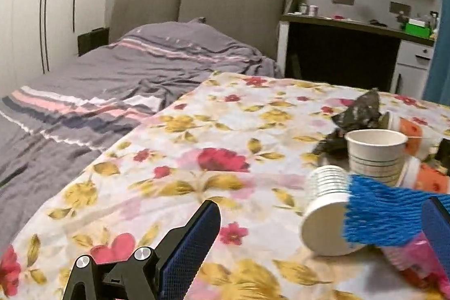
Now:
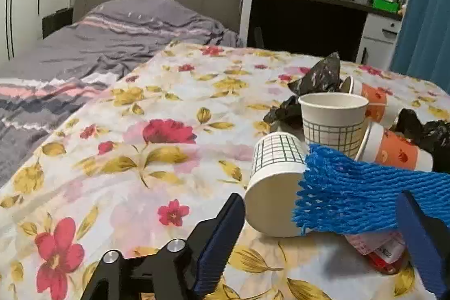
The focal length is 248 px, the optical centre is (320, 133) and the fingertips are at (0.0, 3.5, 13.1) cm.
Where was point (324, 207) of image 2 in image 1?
[367, 225]
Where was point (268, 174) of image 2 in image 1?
[324, 203]
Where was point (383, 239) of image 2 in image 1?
[417, 257]
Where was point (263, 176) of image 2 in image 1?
[319, 205]
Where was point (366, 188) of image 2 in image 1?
[401, 209]
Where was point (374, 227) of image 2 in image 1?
[409, 240]
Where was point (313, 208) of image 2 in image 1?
[357, 226]
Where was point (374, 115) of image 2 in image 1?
[411, 147]
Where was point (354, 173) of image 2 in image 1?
[390, 197]
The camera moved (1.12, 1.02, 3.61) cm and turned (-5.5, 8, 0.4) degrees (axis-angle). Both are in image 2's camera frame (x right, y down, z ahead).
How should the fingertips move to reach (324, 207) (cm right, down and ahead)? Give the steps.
Same point in image 1: (367, 225)
Lens distortion: too large to triangulate
Depth ≈ 15.5 cm
Right of the camera = (x − centre x) × depth ÷ focal length = (324 − 320) × 15.5 ÷ 248 = 0.2 cm
Down from the camera = (y − centre y) × depth ÷ focal length = (207 − 133) × 15.5 ÷ 248 = 4.6 cm
Offset = (right, down, depth) − fingertips = (0.2, 4.6, 15.5) − (0.0, 3.5, 13.1) = (0.2, 1.1, 2.4) cm
If I closed now, would that point be between the fingertips? no
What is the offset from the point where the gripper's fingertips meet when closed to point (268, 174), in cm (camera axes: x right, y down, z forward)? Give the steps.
Same point in image 1: (324, 203)
Lens distortion: small
With the camera's turn undone = (324, 203) rotated by (5.5, -8, -0.4) degrees = (290, 178)
Disparity in x = 290 − 268 = 22 px
Pixels from centre = 290 − 320 = -30 px
Depth = (focal length × move right − pixels from centre × move ahead) ÷ disparity = (248 × 1.12 − (-30) × 3.61) ÷ 22 = (277.76 − (-108.3)) ÷ 22 = 386.06 ÷ 22 = 17.5 cm
Right of the camera ≈ -3.8 cm
Down from the camera ≈ 3.0 cm
Offset = (right, down, depth) − fingertips = (-3.8, 3.0, 17.5) − (0.0, 3.5, 13.1) = (-3.8, -0.5, 4.4) cm
If I closed now, would that point be between the fingertips? no
